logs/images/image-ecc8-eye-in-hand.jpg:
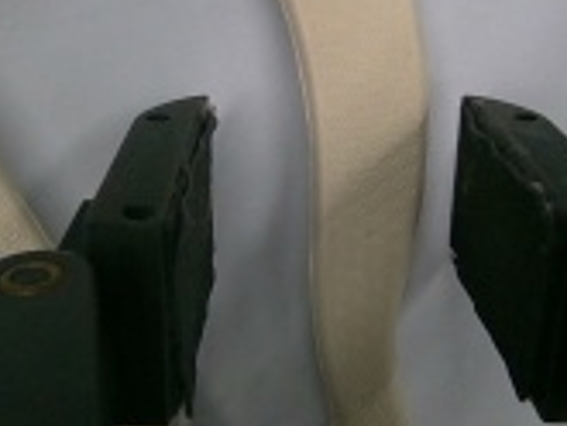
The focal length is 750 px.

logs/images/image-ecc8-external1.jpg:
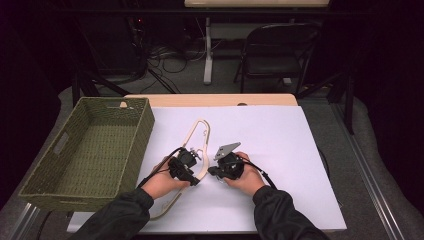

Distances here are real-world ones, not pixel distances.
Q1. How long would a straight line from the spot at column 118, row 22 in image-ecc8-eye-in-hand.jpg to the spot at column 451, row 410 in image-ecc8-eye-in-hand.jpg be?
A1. Estimated: 0.077 m.

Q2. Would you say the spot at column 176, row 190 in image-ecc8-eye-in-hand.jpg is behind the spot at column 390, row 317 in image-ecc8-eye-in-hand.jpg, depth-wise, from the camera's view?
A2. no

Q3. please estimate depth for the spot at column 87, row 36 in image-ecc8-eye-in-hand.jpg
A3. The camera is 0.106 m from the spot at column 87, row 36 in image-ecc8-eye-in-hand.jpg.

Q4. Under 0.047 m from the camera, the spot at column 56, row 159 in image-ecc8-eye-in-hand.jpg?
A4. no

